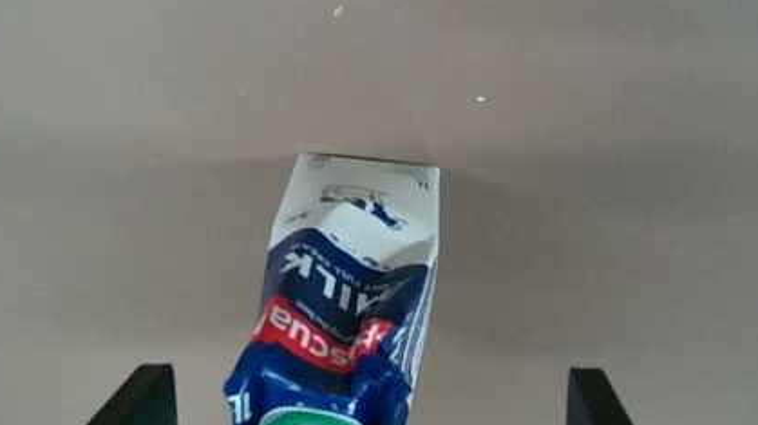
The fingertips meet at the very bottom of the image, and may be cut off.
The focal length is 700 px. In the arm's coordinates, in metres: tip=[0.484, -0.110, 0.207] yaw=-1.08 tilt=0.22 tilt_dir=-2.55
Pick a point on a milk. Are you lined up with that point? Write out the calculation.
Milk: pixel (344, 322)
Going straight down, the gripper lands at: (384, 141)
Error right in the image ≈ -0.011 m
Error up in the image ≈ -0.019 m
Image right, in the arm's axes = (cos(yaw), sin(yaw)) = (cos(-1.08), sin(-1.08)) = (0.471, -0.882)
Image up, in the arm's axes = (-sin(yaw), cos(yaw)) = (0.882, 0.471)
Move = error right × image right + error up × image up = -0.011 × (0.471, -0.882) + (-0.019) × (0.882, 0.471) = (-0.022, 0.001) m
New position = tip + move = (0.484, -0.110) + (-0.022, 0.001) = (0.462, -0.109) m
Length of the move = √((-0.022)² + 0.001²) = 0.022 m
Lined up (within 0.02 m)? 0.022 ≥ 0.02, so no
